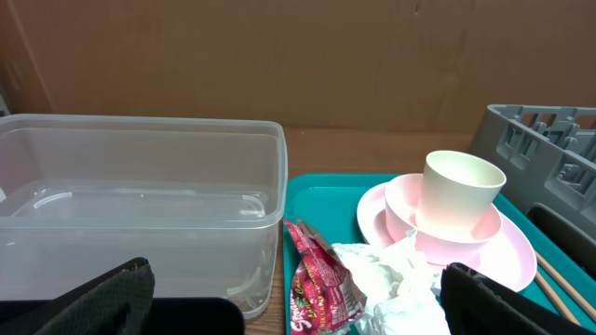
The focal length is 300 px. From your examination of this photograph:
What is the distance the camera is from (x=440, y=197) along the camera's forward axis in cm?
30.6

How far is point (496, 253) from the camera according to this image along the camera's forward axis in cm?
32.0

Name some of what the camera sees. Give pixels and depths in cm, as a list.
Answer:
- red snack wrapper (317, 274): 25.4 cm
- teal tray (325, 201): 40.2 cm

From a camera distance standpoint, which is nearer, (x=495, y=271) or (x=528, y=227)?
(x=495, y=271)

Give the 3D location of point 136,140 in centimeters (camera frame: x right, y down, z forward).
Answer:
(-20.5, -3.6, 38.0)

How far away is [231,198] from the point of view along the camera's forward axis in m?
0.393

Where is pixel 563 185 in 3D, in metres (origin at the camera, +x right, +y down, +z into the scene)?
(0.311, 0.020, 0.351)

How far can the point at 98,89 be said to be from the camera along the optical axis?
0.577 metres

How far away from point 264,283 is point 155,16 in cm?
48.5

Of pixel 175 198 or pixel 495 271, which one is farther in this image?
pixel 175 198

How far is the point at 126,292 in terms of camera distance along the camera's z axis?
0.266ft

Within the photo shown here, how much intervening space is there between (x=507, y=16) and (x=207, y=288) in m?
0.637

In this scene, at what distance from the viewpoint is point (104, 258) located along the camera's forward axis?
0.806ft

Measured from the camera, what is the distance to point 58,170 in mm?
382

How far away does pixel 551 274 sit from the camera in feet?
1.018

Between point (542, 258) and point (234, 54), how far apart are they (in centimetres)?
53.8

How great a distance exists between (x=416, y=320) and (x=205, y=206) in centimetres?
27.0

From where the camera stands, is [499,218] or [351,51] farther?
[351,51]
